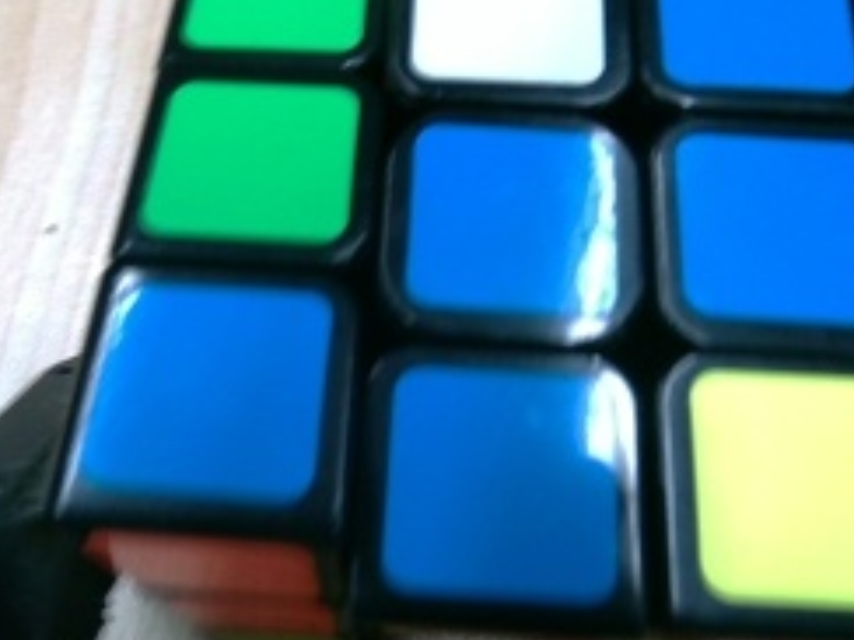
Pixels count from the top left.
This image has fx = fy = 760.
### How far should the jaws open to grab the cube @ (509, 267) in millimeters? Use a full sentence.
To grasp the cube @ (509, 267), the gripper must open about 20 mm.

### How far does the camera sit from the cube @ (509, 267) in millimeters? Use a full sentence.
The estimated depth of the cube @ (509, 267) from the camera is 61 mm.

